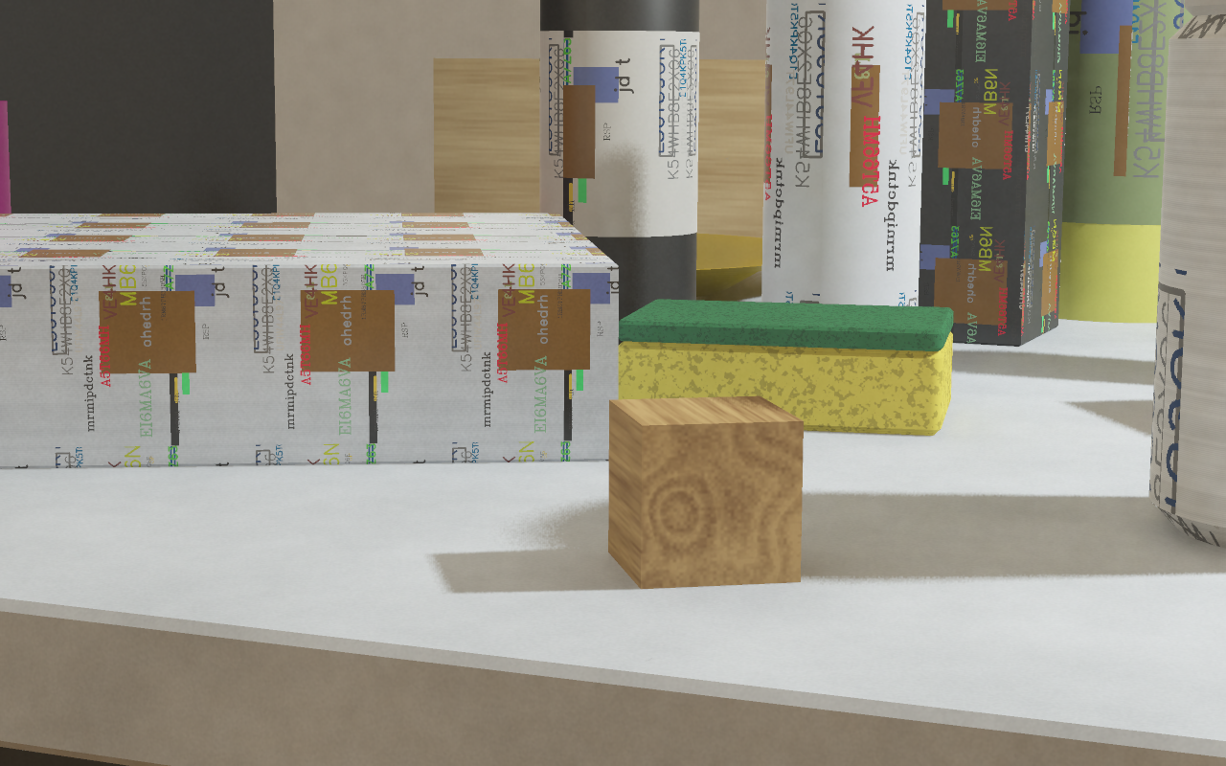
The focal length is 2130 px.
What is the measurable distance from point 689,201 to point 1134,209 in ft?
0.63

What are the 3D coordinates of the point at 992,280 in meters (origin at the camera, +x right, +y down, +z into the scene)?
(0.141, -0.038, 0.791)

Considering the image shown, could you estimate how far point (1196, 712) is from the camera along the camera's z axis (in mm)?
342

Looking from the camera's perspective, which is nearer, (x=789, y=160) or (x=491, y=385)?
(x=491, y=385)

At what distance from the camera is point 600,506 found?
0.50m

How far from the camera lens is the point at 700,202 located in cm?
129.4

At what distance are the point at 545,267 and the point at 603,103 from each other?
0.792 ft

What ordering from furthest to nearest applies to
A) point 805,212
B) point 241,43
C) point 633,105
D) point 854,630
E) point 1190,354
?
point 241,43 → point 633,105 → point 805,212 → point 1190,354 → point 854,630

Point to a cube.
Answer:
(705, 491)

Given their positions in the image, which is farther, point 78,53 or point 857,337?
point 78,53

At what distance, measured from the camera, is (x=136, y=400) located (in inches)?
21.32

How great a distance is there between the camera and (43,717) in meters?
0.41

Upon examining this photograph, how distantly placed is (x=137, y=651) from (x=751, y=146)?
0.92 meters

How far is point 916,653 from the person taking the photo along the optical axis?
0.38 m

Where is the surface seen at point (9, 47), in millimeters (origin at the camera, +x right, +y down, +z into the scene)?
(-327, -182, 1154)

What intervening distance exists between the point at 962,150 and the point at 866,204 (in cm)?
10.8

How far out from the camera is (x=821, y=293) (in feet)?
2.30

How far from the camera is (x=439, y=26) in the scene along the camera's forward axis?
407.9cm
